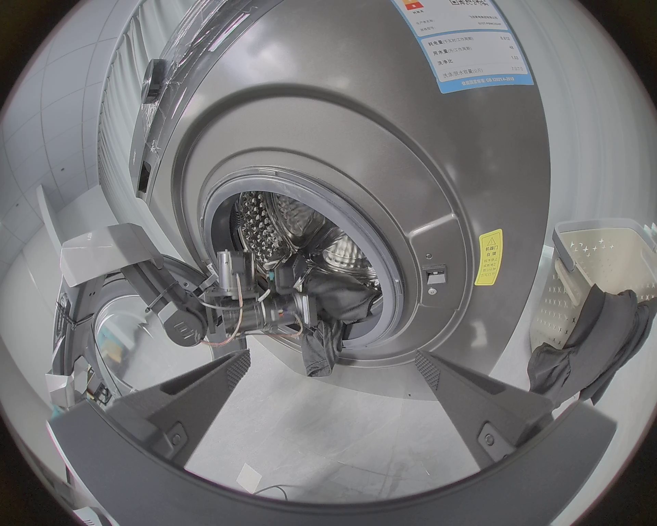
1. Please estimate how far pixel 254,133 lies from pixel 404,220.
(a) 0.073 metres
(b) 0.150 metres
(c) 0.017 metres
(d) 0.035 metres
b
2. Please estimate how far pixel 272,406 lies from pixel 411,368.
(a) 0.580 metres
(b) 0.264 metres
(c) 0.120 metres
a
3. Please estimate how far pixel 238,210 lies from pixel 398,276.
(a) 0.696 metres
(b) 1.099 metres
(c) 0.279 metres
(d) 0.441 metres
c
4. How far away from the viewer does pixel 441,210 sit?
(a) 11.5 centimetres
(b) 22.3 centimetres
a
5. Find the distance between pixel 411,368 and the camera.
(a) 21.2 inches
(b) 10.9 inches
b
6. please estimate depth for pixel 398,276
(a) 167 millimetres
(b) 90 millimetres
a
